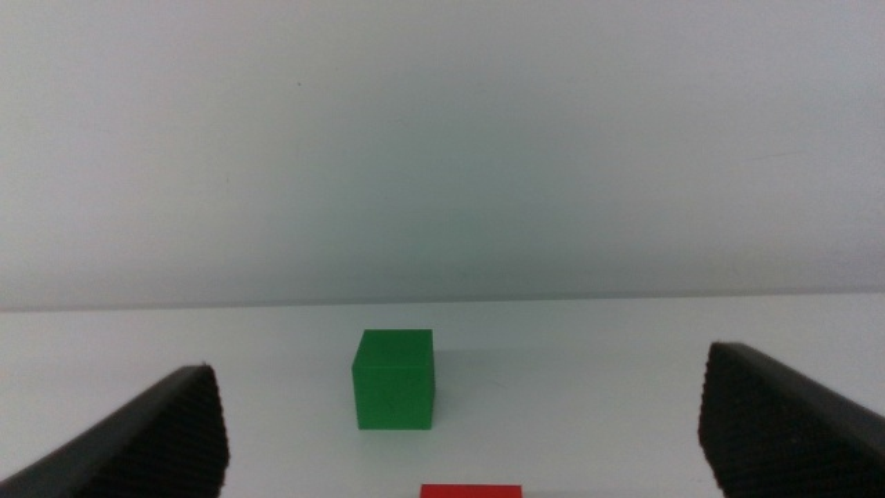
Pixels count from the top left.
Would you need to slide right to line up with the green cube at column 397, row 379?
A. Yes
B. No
B

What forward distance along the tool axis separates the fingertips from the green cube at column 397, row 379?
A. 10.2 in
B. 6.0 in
A

